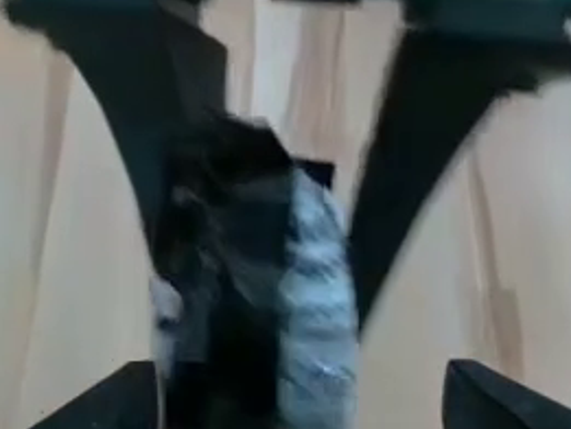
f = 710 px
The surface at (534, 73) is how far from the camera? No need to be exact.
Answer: 11 cm
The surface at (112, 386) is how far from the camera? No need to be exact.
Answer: 9 cm
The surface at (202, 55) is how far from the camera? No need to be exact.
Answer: 14 cm
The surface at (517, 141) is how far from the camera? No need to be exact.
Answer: 32 cm
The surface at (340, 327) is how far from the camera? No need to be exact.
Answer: 11 cm
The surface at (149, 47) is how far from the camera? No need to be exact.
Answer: 12 cm
